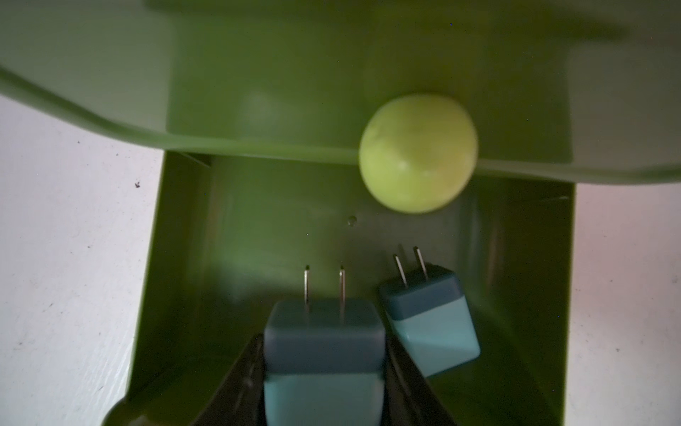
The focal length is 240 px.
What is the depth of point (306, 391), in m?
0.070
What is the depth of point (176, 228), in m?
0.130
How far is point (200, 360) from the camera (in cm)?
14.3
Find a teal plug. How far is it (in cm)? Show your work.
Pixel: (422, 296)
Opposite edges: (390, 324), (463, 295)
Span in the image = sqrt((463 - 390)^2 + (324 - 295)^2) = 79 px
Physical span ≈ 4.1 cm
Distance = focal length * physical span / span in the image = 240 * 4.1 / 79 = 12.5 cm
